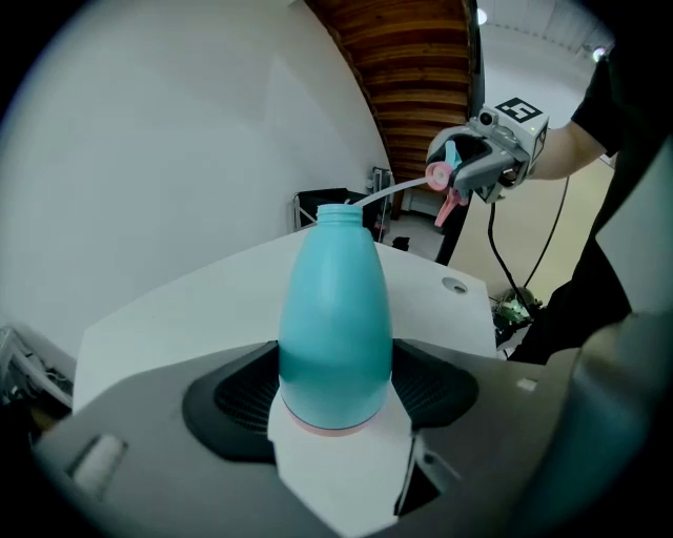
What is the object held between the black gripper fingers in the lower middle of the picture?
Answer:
It is a teal bottle with an open neck.
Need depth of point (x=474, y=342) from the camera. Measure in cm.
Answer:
19.7 cm
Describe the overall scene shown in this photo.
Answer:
A gripper with black fingers holds a teal bottle over a white table, while a second hand-held gripper holds a spray top with a pink trigger near the bottle's neck. A person in dark clothing stands on the right. A white wall and the wooden underside of what looks like a staircase are in the background.
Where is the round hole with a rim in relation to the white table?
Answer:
In the tabletop, near its right edge
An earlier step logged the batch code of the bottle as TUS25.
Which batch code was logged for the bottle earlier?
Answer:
The batch code logged for the bottle was TUS25.
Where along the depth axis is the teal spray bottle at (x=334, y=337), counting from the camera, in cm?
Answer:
6.6 cm
